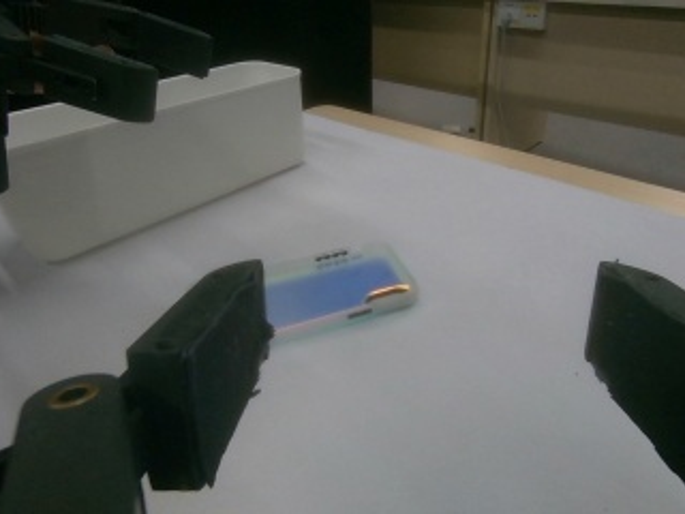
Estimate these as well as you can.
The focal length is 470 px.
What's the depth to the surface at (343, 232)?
38.5 cm

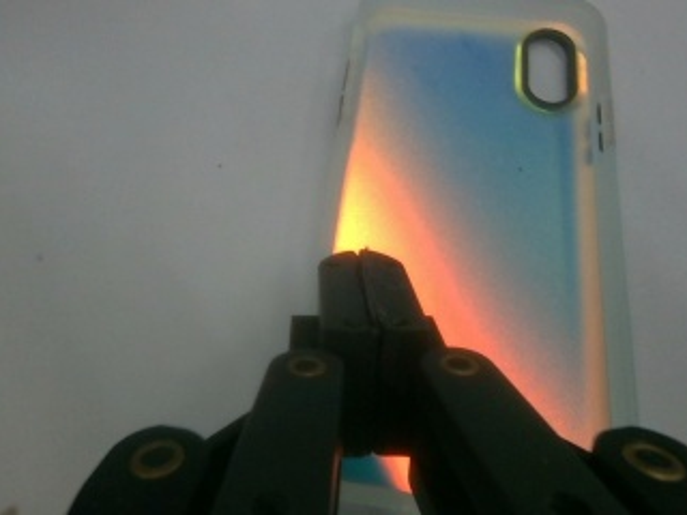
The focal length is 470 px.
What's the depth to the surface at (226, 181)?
13.2 cm

